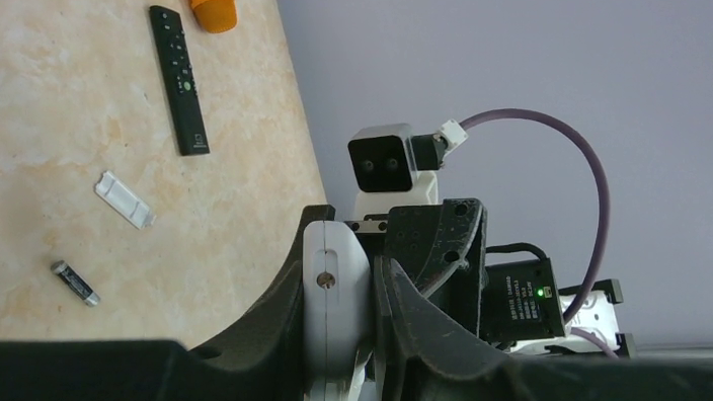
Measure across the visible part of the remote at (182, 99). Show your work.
Actual size ≈ 15.0 cm
Opposite edges: (162, 7), (194, 154)
Size in the image = √((194 − 162)² + (154 − 7)²) = 150 px
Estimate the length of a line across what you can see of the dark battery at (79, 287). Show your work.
Actual size ≈ 4.2 cm
Opposite edges: (54, 263), (96, 303)
Size in the image = √((96 − 54)² + (303 − 263)²) = 58 px
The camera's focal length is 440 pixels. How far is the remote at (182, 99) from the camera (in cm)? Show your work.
Distance from the camera = focal length × actual size / size in the image = 440 × 15.0 / 150 = 44.0 cm
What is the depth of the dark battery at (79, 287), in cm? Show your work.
Distance from the camera = focal length × actual size / size in the image = 440 × 4.2 / 58 = 31.9 cm
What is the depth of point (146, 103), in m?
0.417
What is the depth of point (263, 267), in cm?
57.3
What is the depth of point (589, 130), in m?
0.699
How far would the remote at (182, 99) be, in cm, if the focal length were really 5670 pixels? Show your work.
Distance from the camera = focal length × actual size / size in the image = 5670 × 15.0 / 150 = 567.0 cm
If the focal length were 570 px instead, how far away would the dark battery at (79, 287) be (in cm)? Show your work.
Distance from the camera = focal length × actual size / size in the image = 570 × 4.2 / 58 = 41.3 cm
